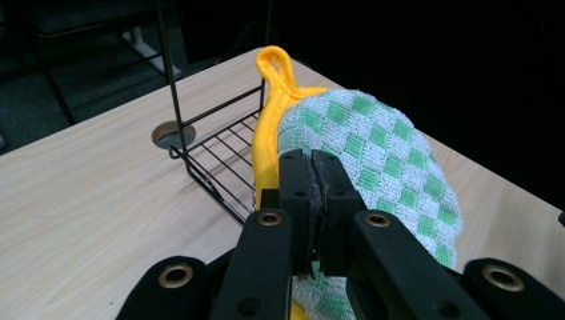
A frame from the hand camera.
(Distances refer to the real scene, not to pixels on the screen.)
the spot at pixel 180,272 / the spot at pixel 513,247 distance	357 mm.
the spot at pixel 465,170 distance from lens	365 mm.
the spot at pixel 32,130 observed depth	1109 mm.
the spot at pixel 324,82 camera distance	453 mm.
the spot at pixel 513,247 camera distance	296 mm.
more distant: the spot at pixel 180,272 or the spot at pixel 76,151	The spot at pixel 76,151.
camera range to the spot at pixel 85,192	272 mm.
